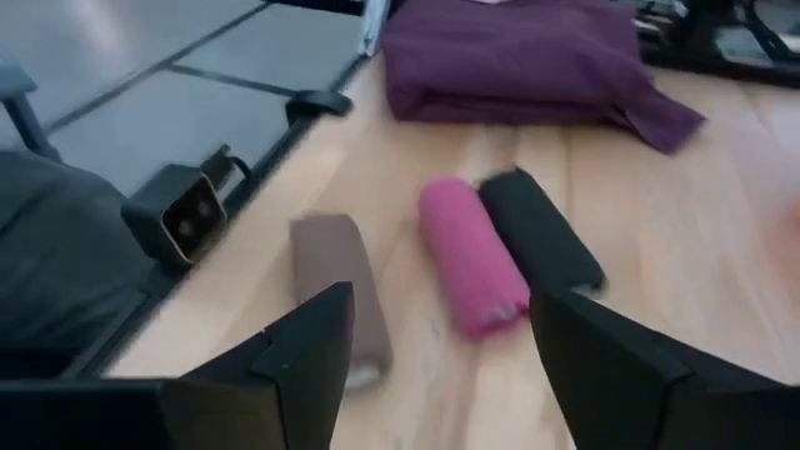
Q: How far forward is the black roll at 538,231, measured from the fingertips along where the gripper points in cm?
A: Approx. 13.4cm.
Q: What's the along-axis gap between the gripper tips and the tan roll at 331,256 in cm?
A: 11.0cm or so.
Q: What is the forward (approach-axis) distance from the jaw tips to the pink roll at 471,255 in cm?
A: It's 11.3cm.
Q: The gripper must shift which way to line up with the pink roll at 471,255, left or right?
A: I'd say right.
Q: Could you work out how far sideways the hand needs to shift to line up with the tan roll at 331,256 in cm?
A: I'd say 4.9cm left.
